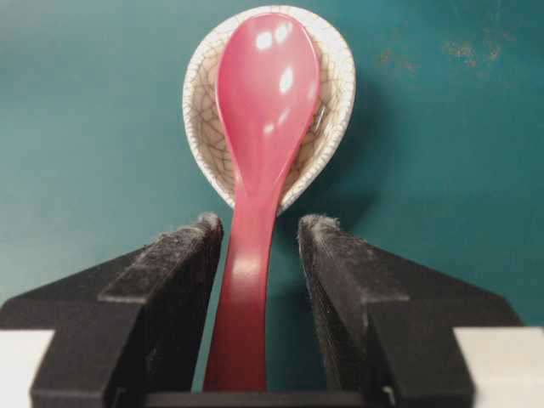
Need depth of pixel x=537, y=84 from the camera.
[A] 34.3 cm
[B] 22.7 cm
B
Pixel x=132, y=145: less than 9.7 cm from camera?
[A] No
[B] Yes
A
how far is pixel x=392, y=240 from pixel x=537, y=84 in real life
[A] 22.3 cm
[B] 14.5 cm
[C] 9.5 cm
C
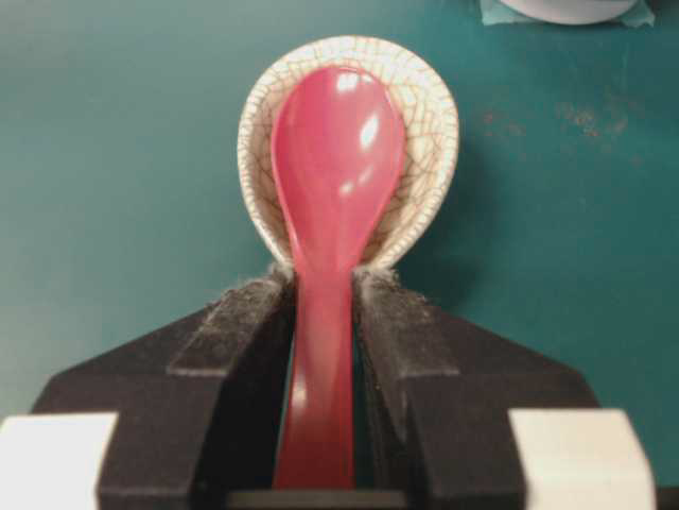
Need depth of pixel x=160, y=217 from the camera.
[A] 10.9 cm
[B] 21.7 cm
B
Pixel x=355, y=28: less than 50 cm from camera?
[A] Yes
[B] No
A
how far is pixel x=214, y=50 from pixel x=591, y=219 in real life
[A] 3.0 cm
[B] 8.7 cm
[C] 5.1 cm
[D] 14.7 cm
D
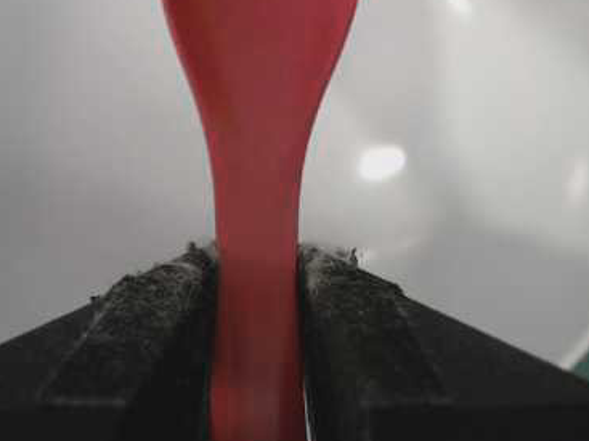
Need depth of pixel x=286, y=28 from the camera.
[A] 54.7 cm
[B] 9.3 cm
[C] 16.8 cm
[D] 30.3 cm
C
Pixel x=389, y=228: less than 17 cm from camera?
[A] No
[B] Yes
A
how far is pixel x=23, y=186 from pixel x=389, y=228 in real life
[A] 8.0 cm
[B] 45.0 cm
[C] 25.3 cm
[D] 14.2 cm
A
